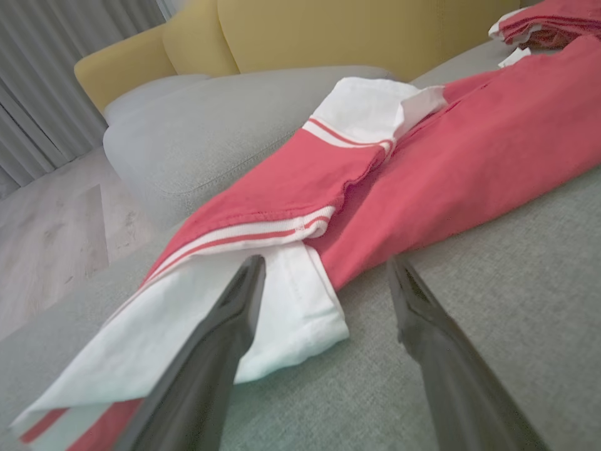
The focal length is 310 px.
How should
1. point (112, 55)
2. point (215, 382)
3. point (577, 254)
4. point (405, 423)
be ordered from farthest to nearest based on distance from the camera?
point (112, 55)
point (577, 254)
point (405, 423)
point (215, 382)

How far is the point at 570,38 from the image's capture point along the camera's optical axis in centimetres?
29.4

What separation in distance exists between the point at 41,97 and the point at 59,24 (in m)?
0.626

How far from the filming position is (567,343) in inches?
3.91

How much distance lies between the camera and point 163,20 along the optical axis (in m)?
2.989

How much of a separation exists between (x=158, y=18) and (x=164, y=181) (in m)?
3.252

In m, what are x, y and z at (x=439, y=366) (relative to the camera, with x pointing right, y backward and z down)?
(0.032, -0.066, 0.032)

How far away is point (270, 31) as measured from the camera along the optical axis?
3.456 feet

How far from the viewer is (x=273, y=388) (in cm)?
12.5

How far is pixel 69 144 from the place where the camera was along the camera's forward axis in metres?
2.949

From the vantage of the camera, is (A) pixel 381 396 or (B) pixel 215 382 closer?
(B) pixel 215 382

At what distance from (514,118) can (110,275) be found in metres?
0.317

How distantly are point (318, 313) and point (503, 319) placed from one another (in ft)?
0.245

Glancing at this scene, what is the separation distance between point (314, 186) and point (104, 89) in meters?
2.700

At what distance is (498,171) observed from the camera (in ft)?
0.489

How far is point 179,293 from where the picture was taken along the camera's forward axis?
0.139 metres

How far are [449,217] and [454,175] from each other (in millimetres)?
22

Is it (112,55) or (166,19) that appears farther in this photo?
(166,19)

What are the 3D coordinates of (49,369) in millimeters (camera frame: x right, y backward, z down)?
(-155, -190, 89)

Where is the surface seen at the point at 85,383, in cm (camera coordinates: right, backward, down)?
(-7.5, -10.6, 5.5)

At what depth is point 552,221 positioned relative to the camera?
0.139 m

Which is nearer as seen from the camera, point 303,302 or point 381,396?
point 381,396

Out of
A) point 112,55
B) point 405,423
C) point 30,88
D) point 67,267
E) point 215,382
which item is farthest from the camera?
point 30,88
